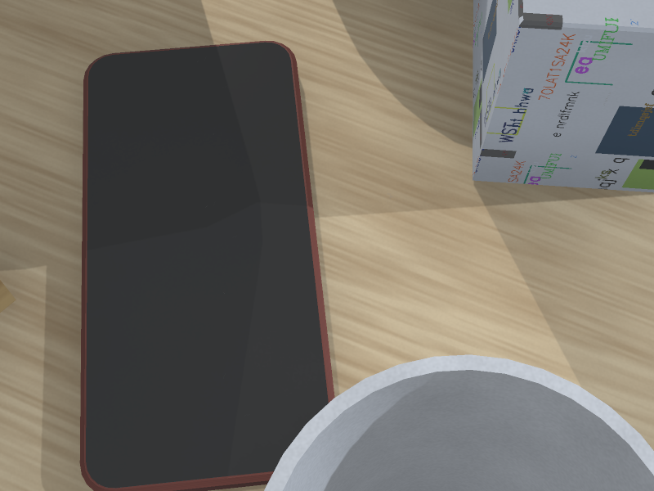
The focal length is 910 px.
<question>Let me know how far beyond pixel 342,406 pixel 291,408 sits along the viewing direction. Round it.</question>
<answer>0.08 meters.</answer>
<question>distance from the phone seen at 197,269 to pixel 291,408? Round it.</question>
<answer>0.05 meters.</answer>
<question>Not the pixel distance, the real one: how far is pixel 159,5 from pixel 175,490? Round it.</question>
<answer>0.17 meters.</answer>
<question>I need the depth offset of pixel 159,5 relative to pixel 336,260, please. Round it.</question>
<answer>0.04 meters.</answer>
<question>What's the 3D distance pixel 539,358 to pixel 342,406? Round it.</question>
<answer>0.12 meters.</answer>
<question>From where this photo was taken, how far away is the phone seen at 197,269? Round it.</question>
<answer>0.27 meters.</answer>
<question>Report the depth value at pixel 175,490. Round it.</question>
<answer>0.25 meters.</answer>
